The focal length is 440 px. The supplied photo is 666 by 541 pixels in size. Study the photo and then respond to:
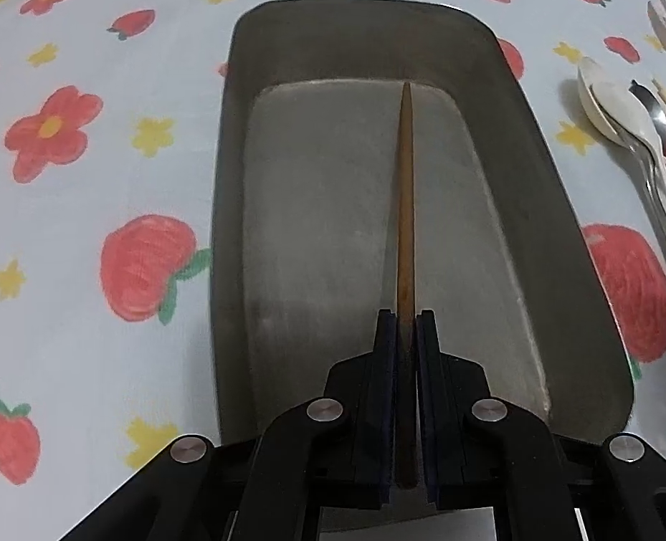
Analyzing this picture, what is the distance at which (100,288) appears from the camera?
17.5 centimetres

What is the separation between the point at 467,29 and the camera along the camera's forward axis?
185 millimetres

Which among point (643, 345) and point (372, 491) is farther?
point (643, 345)

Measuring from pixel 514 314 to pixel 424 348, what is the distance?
9.1cm

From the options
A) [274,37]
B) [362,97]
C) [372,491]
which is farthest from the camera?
[362,97]

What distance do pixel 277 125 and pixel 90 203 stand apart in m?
0.102

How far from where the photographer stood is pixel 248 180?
19.7 centimetres

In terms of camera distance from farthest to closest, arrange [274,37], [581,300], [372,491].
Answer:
1. [274,37]
2. [581,300]
3. [372,491]

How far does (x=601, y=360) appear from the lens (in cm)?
12.7

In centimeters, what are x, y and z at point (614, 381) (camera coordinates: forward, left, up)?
(11.9, -8.9, -3.9)

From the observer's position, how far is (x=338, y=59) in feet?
0.696

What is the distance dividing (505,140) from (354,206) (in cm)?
7.5

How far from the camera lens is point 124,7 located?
25.8 cm

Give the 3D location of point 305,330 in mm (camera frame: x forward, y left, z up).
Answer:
(171, 11, -23)

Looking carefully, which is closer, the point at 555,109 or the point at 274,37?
the point at 274,37

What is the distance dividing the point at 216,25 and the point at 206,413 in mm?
230

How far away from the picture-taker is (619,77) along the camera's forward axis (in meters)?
0.255

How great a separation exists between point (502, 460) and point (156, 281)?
0.153 m

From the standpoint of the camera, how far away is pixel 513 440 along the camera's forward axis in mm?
70

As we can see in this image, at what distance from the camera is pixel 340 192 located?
19.7 centimetres

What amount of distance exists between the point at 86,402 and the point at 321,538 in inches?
4.09

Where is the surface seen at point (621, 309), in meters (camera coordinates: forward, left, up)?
(0.180, -0.137, -0.023)

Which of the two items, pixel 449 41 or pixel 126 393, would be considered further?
pixel 449 41
